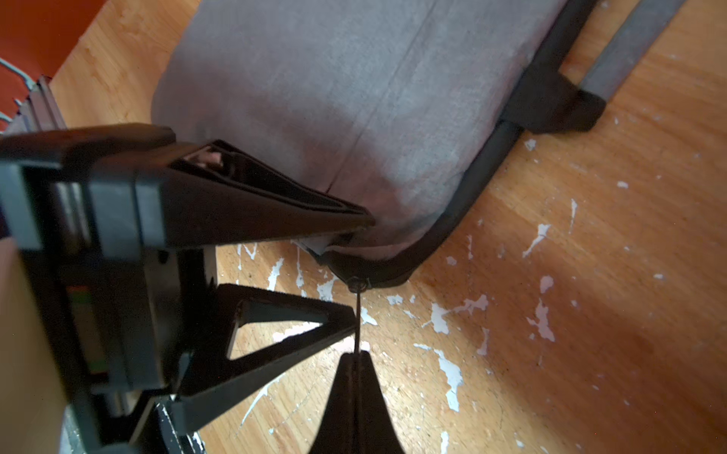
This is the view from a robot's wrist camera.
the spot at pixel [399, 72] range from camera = 17.2 cm.
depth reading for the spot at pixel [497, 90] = 15.7 cm.
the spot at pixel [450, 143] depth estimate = 16.3 cm.
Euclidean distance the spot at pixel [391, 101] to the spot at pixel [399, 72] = 2.0 cm.
